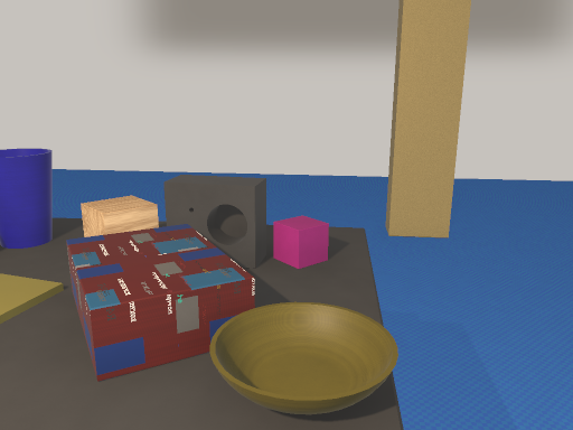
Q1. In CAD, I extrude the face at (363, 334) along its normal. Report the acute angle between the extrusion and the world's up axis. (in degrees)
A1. Approx. 56 degrees.

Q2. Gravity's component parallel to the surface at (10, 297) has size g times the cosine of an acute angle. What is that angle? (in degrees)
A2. Approx. 90 degrees.

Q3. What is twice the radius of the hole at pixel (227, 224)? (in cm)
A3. Approx. 4 cm.

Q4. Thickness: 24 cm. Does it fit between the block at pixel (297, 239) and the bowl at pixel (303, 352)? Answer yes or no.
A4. No.

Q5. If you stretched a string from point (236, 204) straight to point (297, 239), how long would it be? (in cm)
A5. Approx. 7 cm.

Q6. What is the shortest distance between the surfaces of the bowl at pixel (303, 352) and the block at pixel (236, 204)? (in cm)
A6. Approx. 14 cm.

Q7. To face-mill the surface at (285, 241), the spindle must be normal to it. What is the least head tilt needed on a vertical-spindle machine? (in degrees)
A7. Approx. 90 degrees.

